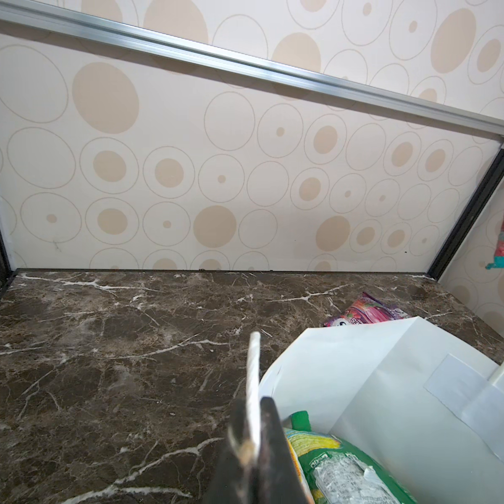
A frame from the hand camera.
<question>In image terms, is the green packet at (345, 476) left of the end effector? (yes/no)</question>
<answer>no</answer>
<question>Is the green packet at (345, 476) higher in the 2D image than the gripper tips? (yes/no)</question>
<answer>no</answer>
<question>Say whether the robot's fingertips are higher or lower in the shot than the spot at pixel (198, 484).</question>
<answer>higher</answer>
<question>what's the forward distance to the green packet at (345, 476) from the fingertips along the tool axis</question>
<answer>5.6 cm</answer>
